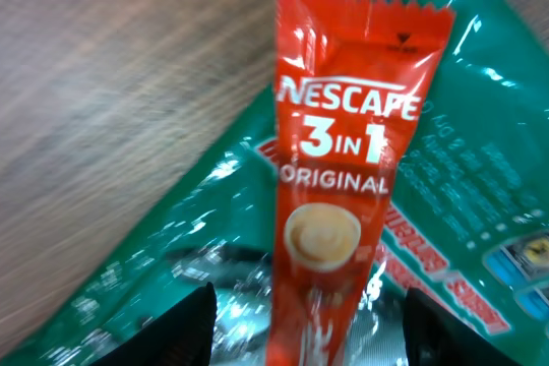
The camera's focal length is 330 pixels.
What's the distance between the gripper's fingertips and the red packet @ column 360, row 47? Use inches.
3 inches.
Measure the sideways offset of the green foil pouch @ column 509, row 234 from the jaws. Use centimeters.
Right 5 centimeters.
